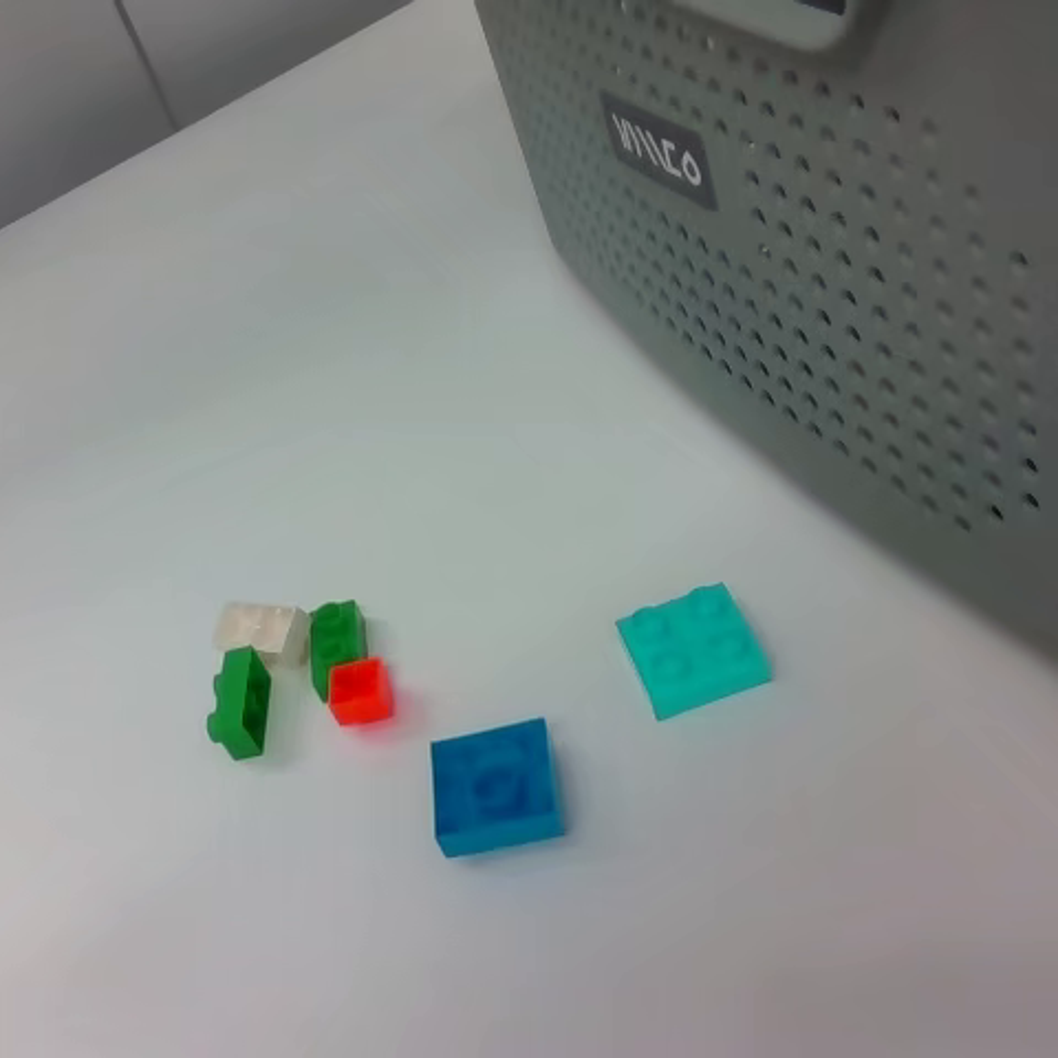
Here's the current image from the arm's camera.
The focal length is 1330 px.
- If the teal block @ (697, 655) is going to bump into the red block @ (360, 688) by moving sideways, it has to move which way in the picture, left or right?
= left
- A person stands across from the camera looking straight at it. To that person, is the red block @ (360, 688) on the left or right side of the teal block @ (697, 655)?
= right
